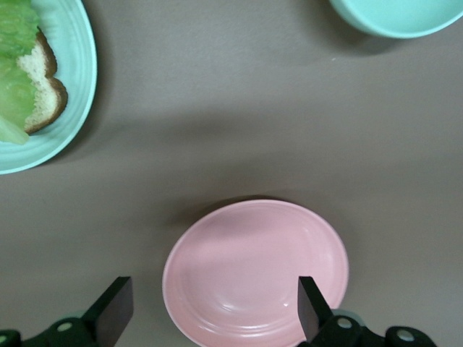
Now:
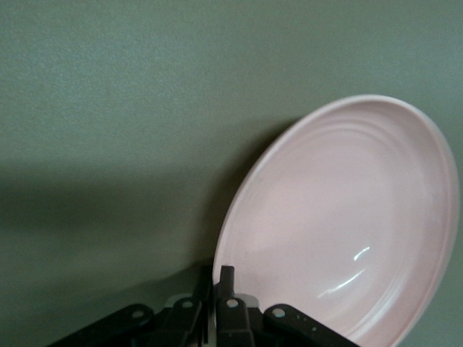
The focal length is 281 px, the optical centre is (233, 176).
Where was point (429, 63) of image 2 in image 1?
[370, 172]
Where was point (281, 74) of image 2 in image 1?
[231, 203]
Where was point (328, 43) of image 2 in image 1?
[267, 180]
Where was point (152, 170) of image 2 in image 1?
[162, 256]
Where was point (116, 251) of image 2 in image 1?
[150, 288]
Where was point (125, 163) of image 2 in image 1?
[150, 254]
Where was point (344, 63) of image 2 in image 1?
[281, 189]
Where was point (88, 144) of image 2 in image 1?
[134, 247]
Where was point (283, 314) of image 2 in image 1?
on the gripper
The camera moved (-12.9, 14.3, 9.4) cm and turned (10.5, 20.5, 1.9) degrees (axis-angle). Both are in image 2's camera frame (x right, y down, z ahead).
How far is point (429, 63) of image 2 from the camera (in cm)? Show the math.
Match in image 1: (370, 172)
Lens distortion: small
Without the rotation = (370, 172) rotated by (-10.5, -20.5, -1.9) degrees = (261, 220)
Parallax in x = 261 - 429 = -168 px
Pixels from centre = 261 - 233 = 28 px
Depth = (focal length * move right - pixels from centre * move ahead) / parallax = (281 * (-12.9) - 28 * 9.4) / (-168) = (-3624.9 - 263.2) / (-168) = -3888.1 / (-168) = 23.1 cm
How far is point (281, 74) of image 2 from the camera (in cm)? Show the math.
Match in image 1: (231, 203)
Lens distortion: small
Without the rotation = (231, 203) rotated by (-10.5, -20.5, -1.9) degrees = (125, 263)
Parallax in y = 263 - 74 = 189 px
Pixels from centre = 263 - 176 = 87 px
Depth = (focal length * move down - pixels from centre * move ahead) / parallax = (281 * 14.3 - 87 * 9.4) / 189 = (4018.3 - 817.8) / 189 = 3200.5 / 189 = 16.9 cm
